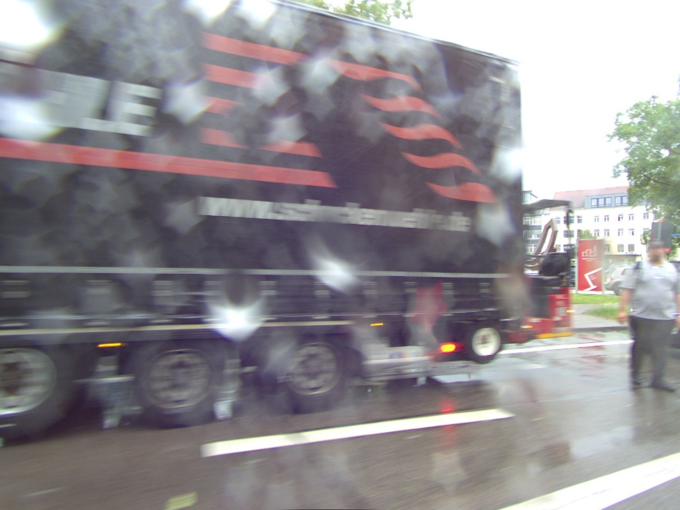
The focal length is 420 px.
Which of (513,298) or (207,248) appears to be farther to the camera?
(513,298)

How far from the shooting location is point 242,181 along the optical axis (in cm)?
395

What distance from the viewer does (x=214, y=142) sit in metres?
3.81

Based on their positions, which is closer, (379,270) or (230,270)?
(230,270)

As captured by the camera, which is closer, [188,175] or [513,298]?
[188,175]

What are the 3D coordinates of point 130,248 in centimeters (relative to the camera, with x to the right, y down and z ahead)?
(-184, -6, 363)

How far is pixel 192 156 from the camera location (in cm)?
382

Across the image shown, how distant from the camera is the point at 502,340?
19.0 feet

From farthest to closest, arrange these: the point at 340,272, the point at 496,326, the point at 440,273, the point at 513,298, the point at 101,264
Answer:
1. the point at 513,298
2. the point at 496,326
3. the point at 440,273
4. the point at 340,272
5. the point at 101,264

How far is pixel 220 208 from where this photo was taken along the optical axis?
12.8 feet

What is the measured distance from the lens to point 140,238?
3648 millimetres

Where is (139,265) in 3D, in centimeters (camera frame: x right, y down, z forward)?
(-176, 9, 363)

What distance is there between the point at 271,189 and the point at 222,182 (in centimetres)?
46

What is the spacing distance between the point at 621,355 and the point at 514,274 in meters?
1.79

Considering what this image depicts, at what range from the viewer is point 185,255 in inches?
149

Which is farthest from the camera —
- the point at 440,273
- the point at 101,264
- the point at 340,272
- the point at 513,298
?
the point at 513,298

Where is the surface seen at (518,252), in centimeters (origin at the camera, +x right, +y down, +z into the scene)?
(254, -3, 604)

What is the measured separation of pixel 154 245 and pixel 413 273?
2.70 meters

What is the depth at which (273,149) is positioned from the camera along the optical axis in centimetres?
401

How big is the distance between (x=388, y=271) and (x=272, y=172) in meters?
1.61

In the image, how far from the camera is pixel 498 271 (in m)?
5.19

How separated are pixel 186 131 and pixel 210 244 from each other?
994 millimetres

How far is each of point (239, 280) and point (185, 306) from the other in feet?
1.72
